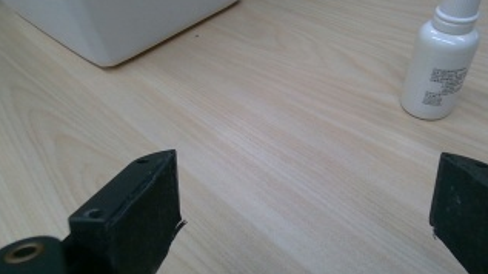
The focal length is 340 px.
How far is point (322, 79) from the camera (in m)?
0.24
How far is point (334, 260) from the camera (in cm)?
14.9
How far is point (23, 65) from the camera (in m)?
0.28
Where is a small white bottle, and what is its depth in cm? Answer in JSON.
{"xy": [448, 37], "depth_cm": 16.7}
